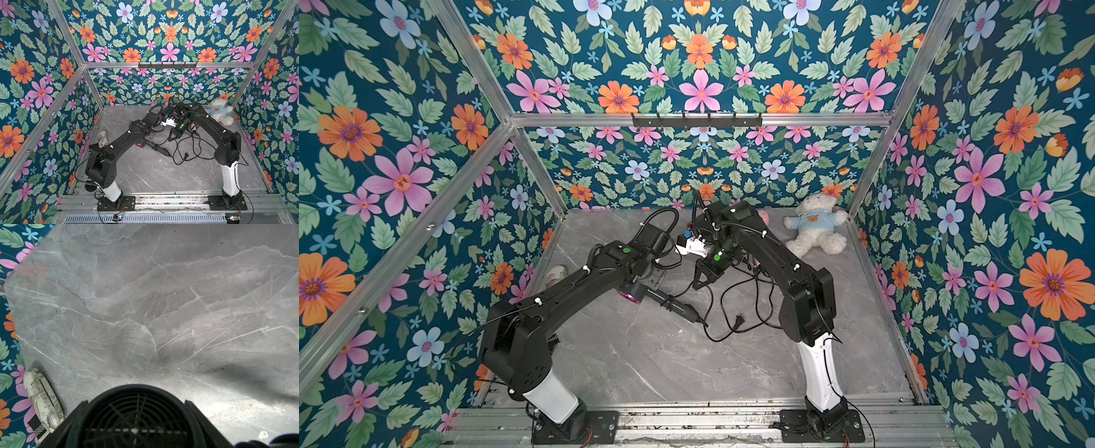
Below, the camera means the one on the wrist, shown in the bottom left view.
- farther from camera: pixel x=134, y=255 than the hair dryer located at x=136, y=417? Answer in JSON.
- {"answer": true}
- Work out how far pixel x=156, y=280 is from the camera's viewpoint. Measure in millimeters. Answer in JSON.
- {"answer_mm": 226}
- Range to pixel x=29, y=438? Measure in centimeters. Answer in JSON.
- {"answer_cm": 33.9}
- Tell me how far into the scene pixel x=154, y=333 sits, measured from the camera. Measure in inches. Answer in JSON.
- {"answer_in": 9.0}
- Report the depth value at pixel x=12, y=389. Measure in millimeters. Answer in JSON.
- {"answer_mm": 343}
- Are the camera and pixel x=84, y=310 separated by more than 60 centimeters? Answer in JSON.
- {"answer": false}
